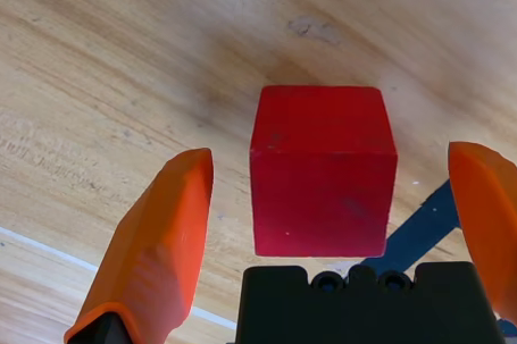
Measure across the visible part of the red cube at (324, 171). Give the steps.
Real size ≈ 3.6 cm
Edges: (250, 171), (394, 171)
Size in pixels = 394 - 250 = 144 px
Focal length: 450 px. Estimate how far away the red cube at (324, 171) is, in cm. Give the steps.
Distance = focal length * real size / size in pixels = 450 * 3.6 / 144 = 11.2 cm
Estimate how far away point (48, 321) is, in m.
0.223
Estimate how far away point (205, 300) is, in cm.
21.3
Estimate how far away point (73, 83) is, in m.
0.152
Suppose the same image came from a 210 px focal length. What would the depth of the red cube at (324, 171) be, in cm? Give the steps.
Distance = focal length * real size / size in pixels = 210 * 3.6 / 144 = 5.2 cm
